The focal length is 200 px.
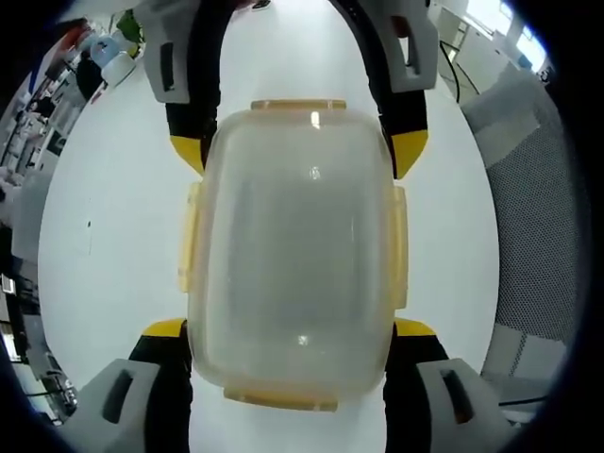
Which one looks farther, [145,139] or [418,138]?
[145,139]

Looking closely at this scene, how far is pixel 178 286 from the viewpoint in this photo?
6.45 inches

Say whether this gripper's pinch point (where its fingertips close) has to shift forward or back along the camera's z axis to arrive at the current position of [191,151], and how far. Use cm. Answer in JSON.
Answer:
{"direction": "back", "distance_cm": 2.5}

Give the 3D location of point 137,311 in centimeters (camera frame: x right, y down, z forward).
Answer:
(-18.8, 9.7, 16.2)

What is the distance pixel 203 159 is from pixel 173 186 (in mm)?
111

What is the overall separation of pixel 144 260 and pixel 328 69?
32.8cm

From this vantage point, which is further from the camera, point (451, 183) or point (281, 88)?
point (281, 88)

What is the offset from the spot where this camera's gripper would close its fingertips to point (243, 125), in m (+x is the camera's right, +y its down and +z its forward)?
(-0.037, -0.125, 0.003)

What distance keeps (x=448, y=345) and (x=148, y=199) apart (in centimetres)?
36.3

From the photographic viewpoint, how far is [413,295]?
0.474 feet

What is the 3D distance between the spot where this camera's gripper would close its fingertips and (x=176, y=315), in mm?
127

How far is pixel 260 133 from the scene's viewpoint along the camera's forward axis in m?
0.126

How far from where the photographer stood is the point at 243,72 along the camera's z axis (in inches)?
8.47

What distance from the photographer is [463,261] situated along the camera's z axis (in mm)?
144

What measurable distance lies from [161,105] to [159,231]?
0.737 feet

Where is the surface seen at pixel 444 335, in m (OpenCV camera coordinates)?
(0.141, 0.102, 0.132)

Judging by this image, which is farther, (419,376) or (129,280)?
(129,280)

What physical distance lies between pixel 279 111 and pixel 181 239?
0.473 feet

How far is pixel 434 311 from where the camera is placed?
13.9 centimetres

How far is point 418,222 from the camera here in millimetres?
156

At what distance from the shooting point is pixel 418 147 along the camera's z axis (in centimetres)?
8.5

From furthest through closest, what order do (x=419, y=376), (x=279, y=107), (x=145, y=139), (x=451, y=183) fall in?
(x=145, y=139), (x=451, y=183), (x=279, y=107), (x=419, y=376)

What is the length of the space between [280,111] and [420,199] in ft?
0.466

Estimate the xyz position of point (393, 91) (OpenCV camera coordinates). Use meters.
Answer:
(0.040, -0.058, 0.063)

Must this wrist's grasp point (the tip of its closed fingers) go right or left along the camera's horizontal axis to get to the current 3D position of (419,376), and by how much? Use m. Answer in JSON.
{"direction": "right", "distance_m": 0.049}

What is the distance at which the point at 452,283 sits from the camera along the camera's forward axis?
0.142 meters

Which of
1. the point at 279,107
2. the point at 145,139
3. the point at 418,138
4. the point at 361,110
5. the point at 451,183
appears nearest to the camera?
the point at 418,138
